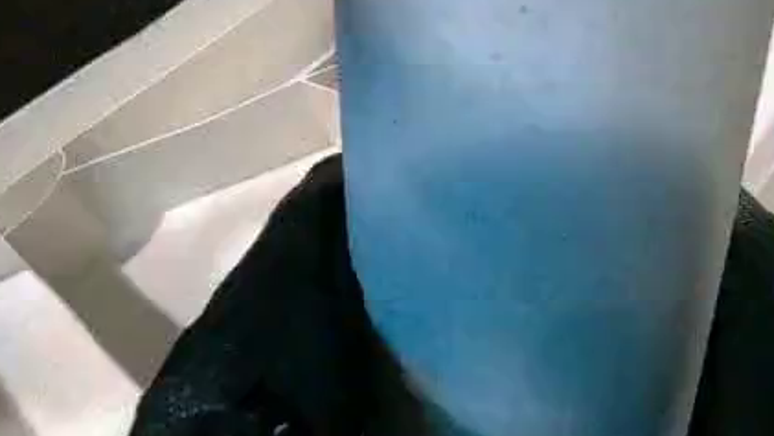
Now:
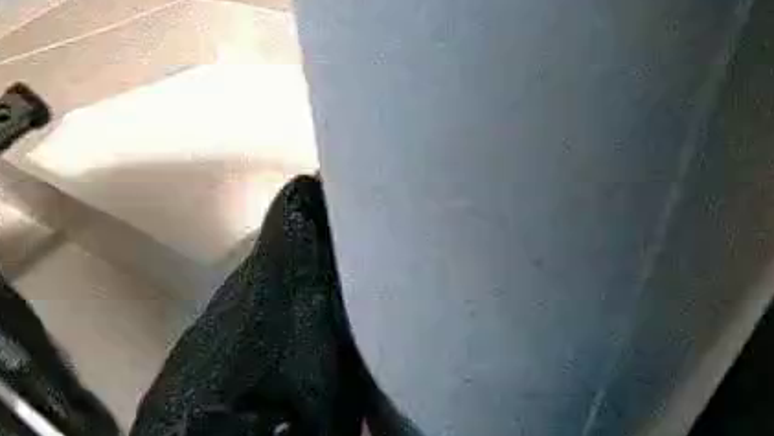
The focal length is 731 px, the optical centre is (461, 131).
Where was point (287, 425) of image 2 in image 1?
on the gripper
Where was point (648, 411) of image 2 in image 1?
on the gripper
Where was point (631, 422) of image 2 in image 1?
on the gripper
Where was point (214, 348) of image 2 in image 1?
on the gripper
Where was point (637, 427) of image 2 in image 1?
on the gripper
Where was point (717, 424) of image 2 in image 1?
on the gripper
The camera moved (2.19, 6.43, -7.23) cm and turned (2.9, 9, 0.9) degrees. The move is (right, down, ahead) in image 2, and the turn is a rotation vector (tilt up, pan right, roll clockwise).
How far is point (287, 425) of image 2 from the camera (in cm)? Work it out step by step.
Same point in image 1: it moves with the camera, so can't triangulate
Depth by eye ~ 6.5 cm
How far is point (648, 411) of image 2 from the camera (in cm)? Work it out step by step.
Same point in image 1: it moves with the camera, so can't triangulate
Depth by eye ~ 6.7 cm
